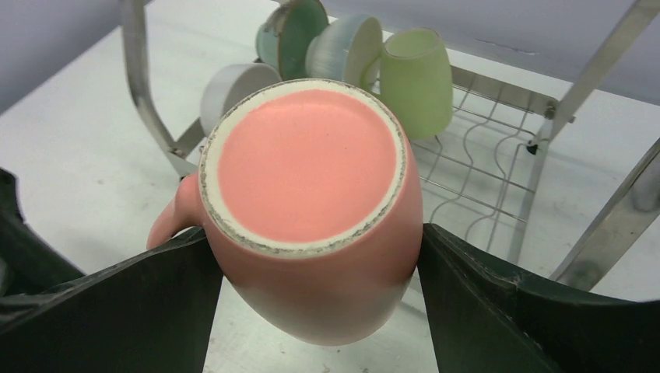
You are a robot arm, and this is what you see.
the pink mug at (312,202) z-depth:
8.4cm.
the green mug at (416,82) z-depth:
34.6cm.
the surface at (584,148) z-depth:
45.5cm.
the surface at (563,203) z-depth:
40.9cm.
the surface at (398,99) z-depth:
36.8cm.
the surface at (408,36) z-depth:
34.5cm.
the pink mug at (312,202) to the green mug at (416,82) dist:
30.0cm.
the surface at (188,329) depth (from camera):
10.5cm.
